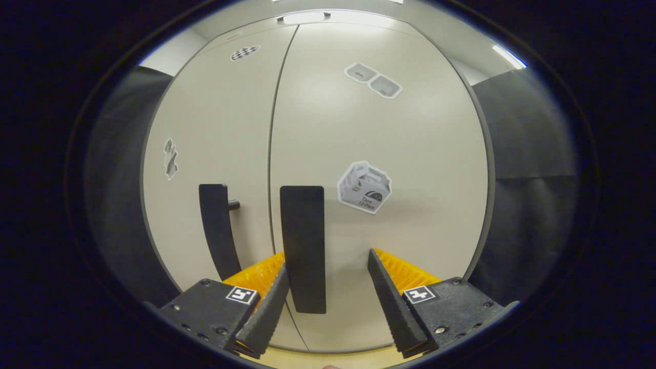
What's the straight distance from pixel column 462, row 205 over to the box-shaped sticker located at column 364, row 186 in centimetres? 11.9 cm
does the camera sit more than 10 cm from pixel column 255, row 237 yes
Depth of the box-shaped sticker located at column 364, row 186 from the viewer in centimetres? 13.9 cm
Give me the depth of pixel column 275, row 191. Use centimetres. 14.1 cm
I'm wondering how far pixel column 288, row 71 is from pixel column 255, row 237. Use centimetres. 20.2 cm
